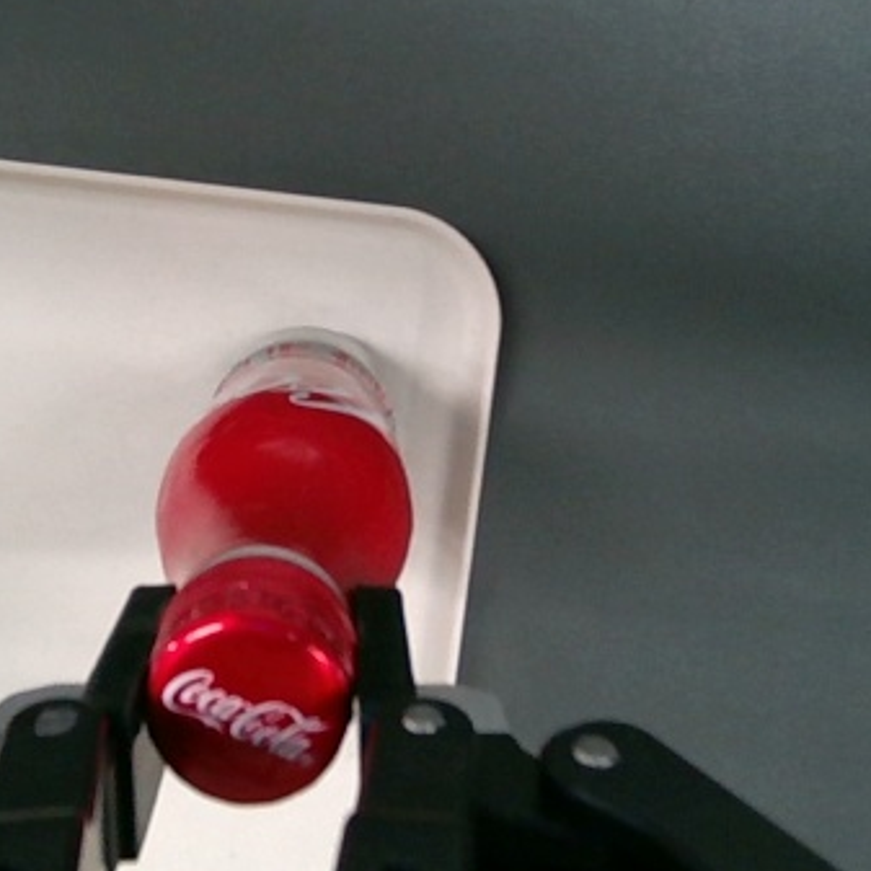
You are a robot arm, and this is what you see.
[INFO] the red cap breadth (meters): 0.024
